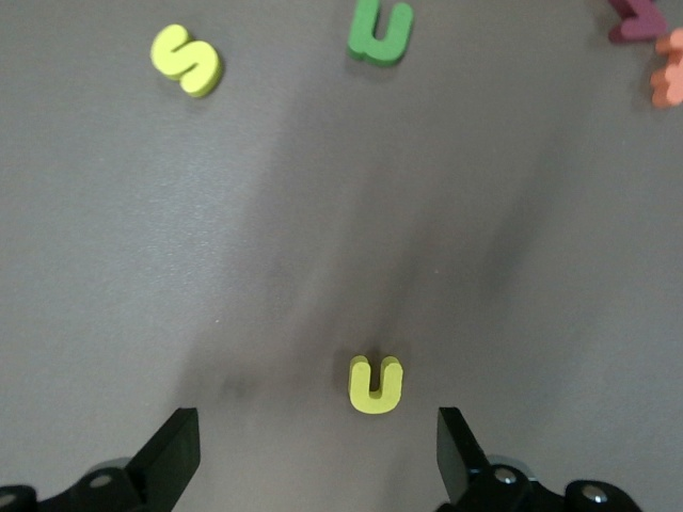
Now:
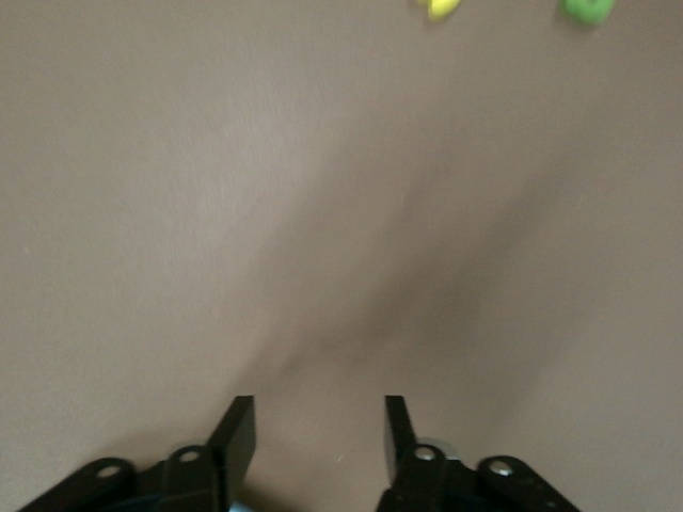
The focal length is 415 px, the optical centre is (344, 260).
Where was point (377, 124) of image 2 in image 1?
[161, 238]
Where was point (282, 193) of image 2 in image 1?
[67, 346]
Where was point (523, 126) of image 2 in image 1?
[342, 198]
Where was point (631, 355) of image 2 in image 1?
[544, 427]
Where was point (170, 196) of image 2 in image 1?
out of view
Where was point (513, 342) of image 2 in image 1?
[400, 448]
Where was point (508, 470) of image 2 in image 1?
on the gripper
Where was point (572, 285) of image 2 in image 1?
[452, 366]
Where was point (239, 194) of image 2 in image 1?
[13, 360]
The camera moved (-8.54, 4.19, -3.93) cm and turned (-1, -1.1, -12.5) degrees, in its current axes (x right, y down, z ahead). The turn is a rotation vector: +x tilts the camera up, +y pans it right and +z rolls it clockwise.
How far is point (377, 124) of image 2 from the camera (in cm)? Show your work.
In image 1: (161, 238)
Lens distortion: small
Without the rotation = (161, 238) rotated by (1, 1.1, 12.5) degrees = (180, 193)
Disparity in x = 180 − 377 = -197 px
Pixels from centre = 180 − 344 = -164 px
Depth = (focal length × move right − pixels from centre × move ahead) ÷ disparity = (415 × (-8.54) − (-164) × (-3.93)) ÷ (-197) = (-3544.1 − 644.52) ÷ (-197) = -4188.62 ÷ (-197) = 21.3 cm
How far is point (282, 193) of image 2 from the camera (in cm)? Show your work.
In image 1: (67, 346)
Lens distortion: small
Without the rotation = (67, 346) rotated by (1, 1.1, 12.5) degrees = (68, 277)
Disparity in x = 68 − 282 = -214 px
Pixels from centre = 68 − 344 = -276 px
Depth = (focal length × move right − pixels from centre × move ahead) ÷ disparity = (415 × (-8.54) − (-276) × (-3.93)) ÷ (-214) = (-3544.1 − 1084.68) ÷ (-214) = -4628.78 ÷ (-214) = 21.6 cm
